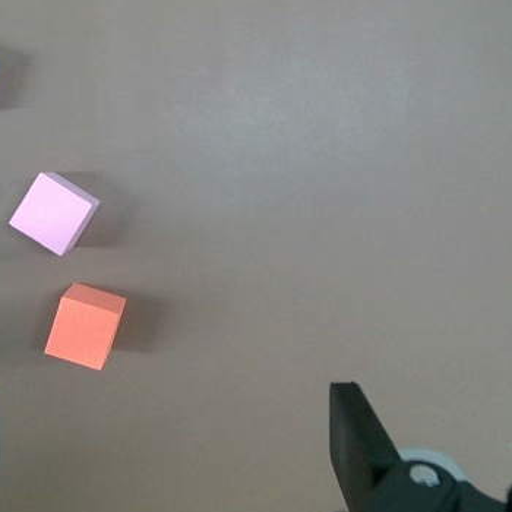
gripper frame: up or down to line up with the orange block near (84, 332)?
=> down
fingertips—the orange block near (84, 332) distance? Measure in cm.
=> 41.4
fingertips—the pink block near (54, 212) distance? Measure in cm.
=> 40.7
